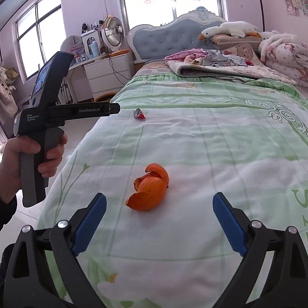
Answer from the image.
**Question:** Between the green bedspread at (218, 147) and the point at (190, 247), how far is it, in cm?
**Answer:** 18.6 cm

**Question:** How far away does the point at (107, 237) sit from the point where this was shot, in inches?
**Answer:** 6.0 in

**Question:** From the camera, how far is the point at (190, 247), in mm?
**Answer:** 133 mm

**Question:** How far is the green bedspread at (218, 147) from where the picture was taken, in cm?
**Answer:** 25.3 cm

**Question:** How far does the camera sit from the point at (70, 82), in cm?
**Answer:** 199.8 cm

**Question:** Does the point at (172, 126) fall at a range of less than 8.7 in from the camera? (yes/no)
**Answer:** no

